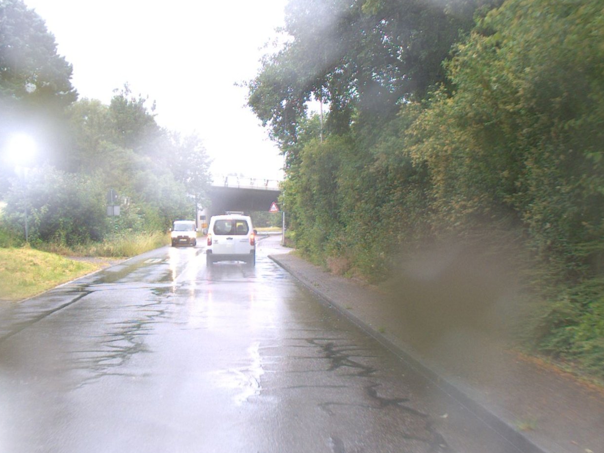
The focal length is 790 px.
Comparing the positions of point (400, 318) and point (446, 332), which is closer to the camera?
point (446, 332)

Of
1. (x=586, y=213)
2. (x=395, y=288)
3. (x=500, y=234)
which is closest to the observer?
(x=586, y=213)

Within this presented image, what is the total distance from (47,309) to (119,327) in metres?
3.22

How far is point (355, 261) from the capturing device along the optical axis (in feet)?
68.4

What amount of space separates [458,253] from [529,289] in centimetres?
238

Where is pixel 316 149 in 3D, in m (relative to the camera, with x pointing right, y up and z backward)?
(0.47, 2.42, -26.19)

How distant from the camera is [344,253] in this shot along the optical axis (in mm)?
21444

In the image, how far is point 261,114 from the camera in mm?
22632

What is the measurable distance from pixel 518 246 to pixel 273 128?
1202 cm

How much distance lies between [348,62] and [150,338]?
12.2 meters

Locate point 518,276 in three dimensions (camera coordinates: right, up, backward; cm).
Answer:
(286, -63, -1065)

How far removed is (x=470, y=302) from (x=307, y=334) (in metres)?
2.29

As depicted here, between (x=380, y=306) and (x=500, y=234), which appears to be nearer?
(x=500, y=234)

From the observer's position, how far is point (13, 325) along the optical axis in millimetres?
12566

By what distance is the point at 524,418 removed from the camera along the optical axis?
19.1ft

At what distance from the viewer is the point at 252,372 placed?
27.3ft

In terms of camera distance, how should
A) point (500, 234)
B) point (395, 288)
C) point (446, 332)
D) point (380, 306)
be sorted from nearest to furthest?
point (446, 332) → point (500, 234) → point (380, 306) → point (395, 288)

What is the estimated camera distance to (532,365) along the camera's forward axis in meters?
8.22

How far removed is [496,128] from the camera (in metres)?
10.7

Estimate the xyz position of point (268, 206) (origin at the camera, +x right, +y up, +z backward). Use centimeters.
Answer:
(-248, 139, -5844)

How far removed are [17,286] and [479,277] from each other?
11.5 meters

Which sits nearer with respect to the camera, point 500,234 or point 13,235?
point 500,234

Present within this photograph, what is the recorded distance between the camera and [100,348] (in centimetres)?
998
